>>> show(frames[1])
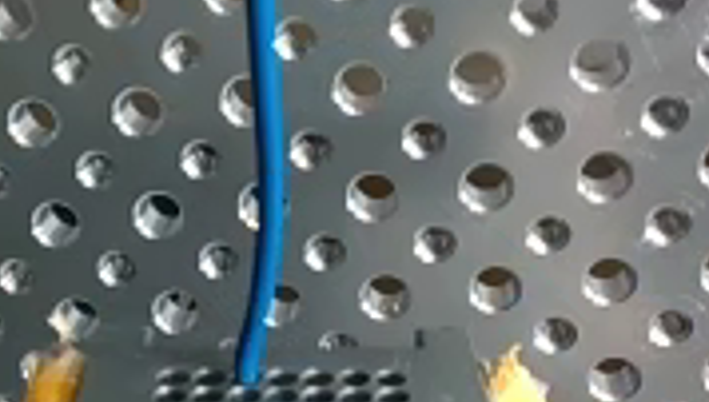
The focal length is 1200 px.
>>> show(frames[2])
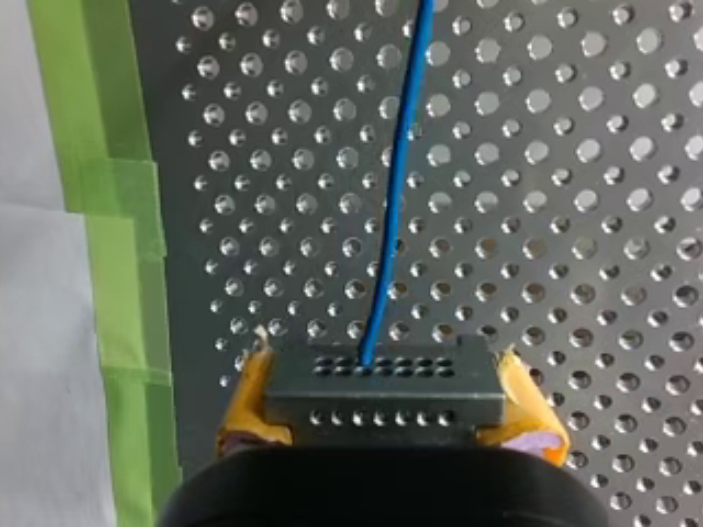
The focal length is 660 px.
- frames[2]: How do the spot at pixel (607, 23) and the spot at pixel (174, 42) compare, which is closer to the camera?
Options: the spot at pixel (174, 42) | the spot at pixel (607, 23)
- the spot at pixel (607, 23)
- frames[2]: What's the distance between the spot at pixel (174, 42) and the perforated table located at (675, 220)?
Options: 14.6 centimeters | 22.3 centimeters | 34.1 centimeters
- 22.3 centimeters
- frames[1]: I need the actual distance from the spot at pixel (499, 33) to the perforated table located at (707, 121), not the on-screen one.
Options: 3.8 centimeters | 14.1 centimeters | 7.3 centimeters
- 3.8 centimeters
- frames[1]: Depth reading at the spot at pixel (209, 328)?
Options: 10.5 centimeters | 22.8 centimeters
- 22.8 centimeters
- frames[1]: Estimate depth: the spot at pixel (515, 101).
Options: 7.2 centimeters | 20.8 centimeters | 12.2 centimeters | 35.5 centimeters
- 20.8 centimeters
